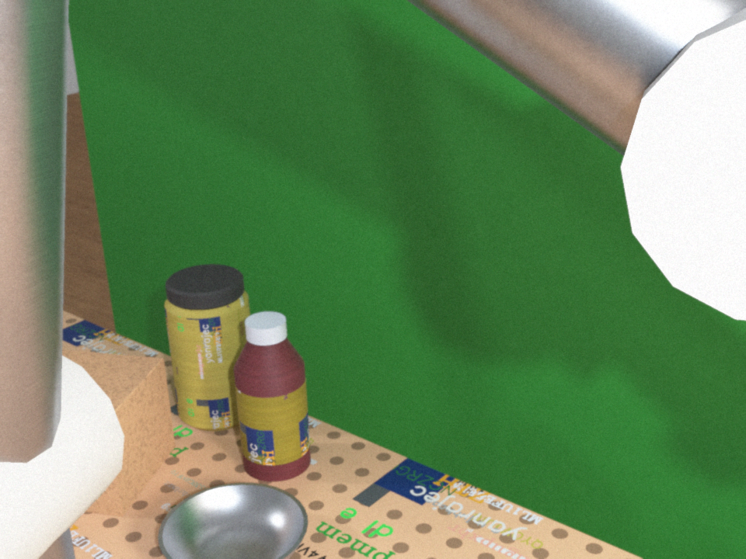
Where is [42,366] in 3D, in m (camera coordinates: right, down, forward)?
(-0.147, 0.039, 0.434)

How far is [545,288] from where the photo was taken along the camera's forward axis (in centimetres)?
80.4

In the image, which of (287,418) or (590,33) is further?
(287,418)

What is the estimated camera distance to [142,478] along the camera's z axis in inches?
28.92

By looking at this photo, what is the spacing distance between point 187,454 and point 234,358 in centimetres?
8.5

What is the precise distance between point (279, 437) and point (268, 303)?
0.33 metres

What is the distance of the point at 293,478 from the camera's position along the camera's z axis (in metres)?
0.74

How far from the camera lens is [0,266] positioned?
394 millimetres

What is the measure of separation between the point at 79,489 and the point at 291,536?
0.22m

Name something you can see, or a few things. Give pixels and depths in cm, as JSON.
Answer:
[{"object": "bottle", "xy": [272, 401], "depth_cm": 71.4}]

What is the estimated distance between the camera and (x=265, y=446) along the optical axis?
0.73 m

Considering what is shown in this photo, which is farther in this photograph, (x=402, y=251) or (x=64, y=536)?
(x=402, y=251)

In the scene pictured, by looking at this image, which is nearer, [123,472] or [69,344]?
[123,472]

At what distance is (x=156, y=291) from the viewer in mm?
1173

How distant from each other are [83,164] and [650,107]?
4.39 meters

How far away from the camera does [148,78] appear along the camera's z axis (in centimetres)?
104.9

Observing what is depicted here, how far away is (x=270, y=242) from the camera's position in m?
1.01

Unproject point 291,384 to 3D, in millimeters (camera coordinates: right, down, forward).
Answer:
(-60, 77, 716)
